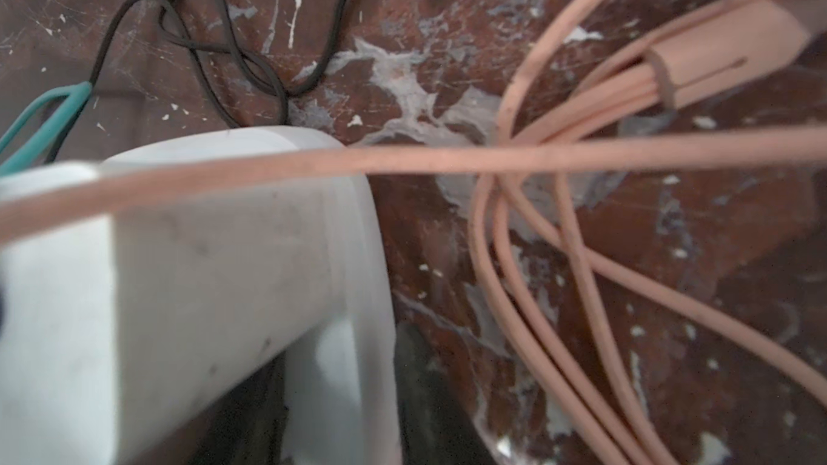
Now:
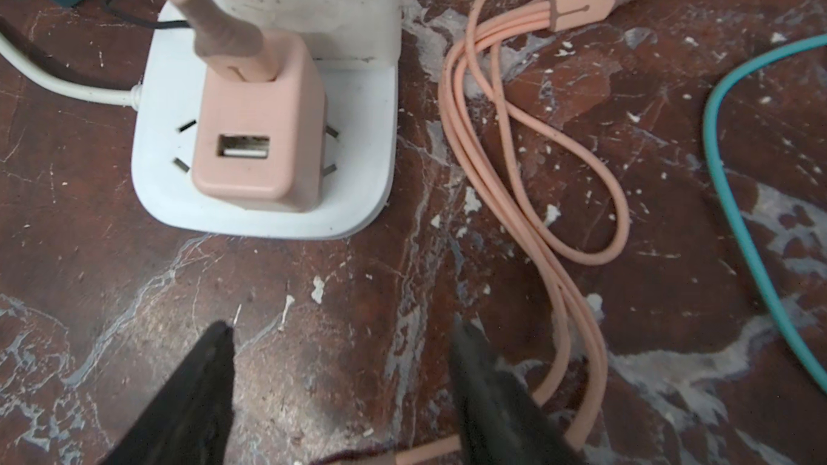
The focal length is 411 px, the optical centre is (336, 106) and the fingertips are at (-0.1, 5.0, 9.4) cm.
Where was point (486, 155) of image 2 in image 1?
[569, 355]
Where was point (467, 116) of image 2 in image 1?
[529, 285]
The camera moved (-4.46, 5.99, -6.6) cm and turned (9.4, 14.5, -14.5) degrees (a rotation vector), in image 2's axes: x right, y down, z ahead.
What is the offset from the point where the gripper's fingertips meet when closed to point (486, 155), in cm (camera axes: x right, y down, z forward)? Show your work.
Same point in image 1: (569, 355)
Lens distortion: small
Corrected for the turn = (569, 355) rotated by (-9.4, -14.5, 14.5) degrees = (390, 471)
Disparity in y = 471 - 155 = 316 px
Pixels from centre = 471 - 106 = 365 px
Depth = (focal length · move down - pixels from centre · move ahead) / disparity = (411 · 5.99 - 365 · (-6.6)) / 316 = (2461.89 - (-2409)) / 316 = 4870.89 / 316 = 15.4 cm
Right of the camera = (x - centre x) · depth / focal length = (486 - 336) · 15.4 / 411 = 5.6 cm
Down from the camera = (y - centre y) · depth / focal length = (155 - 106) · 15.4 / 411 = 1.8 cm
Offset = (right, down, depth) - fingertips = (5.6, 1.8, 15.4) - (-0.1, 5.0, 9.4) = (5.7, -3.2, 6.0) cm
Between the fingers? no
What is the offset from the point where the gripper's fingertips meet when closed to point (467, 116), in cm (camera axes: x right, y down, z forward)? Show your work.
Same point in image 1: (529, 285)
Lens distortion: small
Corrected for the turn = (529, 285) rotated by (-9.4, -14.5, 14.5) degrees = (367, 387)
Disparity in y = 387 - 116 = 271 px
Pixels from centre = 387 - 106 = 281 px
Depth = (focal length · move down - pixels from centre · move ahead) / disparity = (411 · 5.99 - 281 · (-6.6)) / 271 = (2461.89 - (-1854.6)) / 271 = 4316.49 / 271 = 15.9 cm
Right of the camera = (x - centre x) · depth / focal length = (467 - 336) · 15.9 / 411 = 5.1 cm
Down from the camera = (y - centre y) · depth / focal length = (116 - 106) · 15.9 / 411 = 0.4 cm
Offset = (right, down, depth) - fingertips = (5.1, 0.4, 15.9) - (-0.1, 5.0, 9.4) = (5.2, -4.6, 6.5) cm
Between the fingers? no
